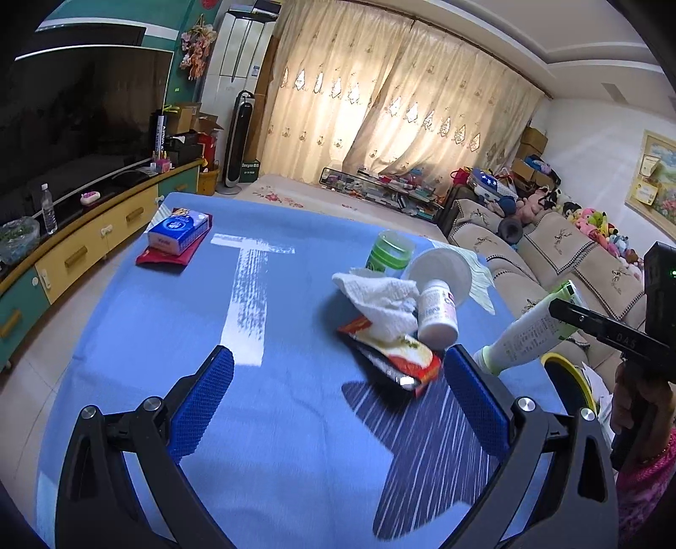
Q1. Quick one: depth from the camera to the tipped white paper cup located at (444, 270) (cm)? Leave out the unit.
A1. 31.4

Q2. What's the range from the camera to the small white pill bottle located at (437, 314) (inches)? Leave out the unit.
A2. 10.4

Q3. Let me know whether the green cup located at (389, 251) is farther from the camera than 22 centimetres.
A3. Yes.

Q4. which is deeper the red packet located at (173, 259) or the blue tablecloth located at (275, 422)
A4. red packet

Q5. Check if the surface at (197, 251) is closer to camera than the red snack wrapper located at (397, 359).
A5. No.

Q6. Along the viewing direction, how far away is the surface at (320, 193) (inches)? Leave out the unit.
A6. 89.9

